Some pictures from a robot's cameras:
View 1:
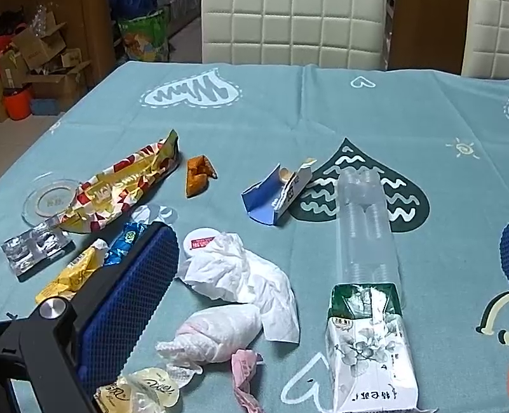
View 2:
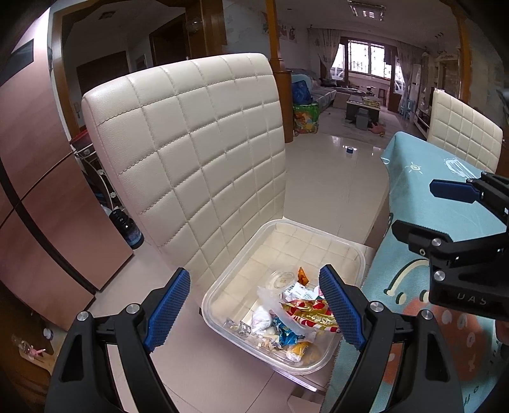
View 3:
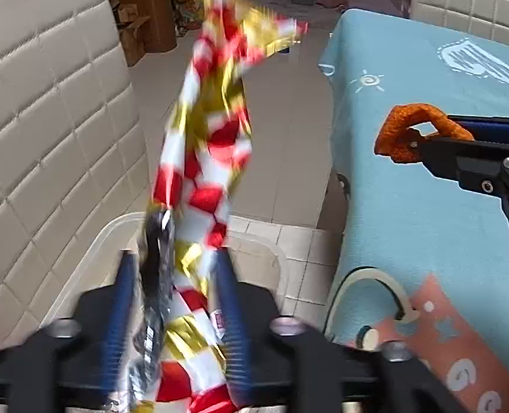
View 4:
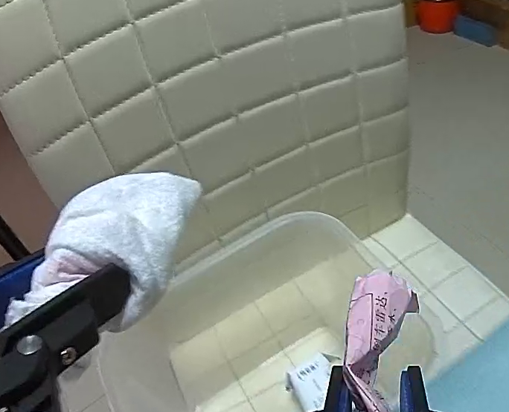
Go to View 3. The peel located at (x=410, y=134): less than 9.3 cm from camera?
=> No
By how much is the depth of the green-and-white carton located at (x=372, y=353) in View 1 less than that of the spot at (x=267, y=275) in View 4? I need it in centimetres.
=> 25.1 cm
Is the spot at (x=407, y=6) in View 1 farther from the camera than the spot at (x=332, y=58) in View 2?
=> No
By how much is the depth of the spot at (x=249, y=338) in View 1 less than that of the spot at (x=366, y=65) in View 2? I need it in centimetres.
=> 324.6 cm
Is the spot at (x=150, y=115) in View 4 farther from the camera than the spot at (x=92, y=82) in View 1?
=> No
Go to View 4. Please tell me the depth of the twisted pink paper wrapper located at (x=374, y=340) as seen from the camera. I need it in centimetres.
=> 10.7 cm
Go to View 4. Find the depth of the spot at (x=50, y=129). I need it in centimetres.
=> 36.2 cm
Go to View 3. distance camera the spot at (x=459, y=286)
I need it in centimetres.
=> 20.8 cm
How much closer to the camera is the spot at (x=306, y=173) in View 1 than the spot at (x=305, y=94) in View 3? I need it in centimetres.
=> 137.4 cm
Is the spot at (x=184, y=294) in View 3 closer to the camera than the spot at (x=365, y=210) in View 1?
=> Yes
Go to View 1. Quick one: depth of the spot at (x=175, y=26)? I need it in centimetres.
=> 319.7 cm
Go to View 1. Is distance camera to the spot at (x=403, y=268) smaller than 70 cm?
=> Yes
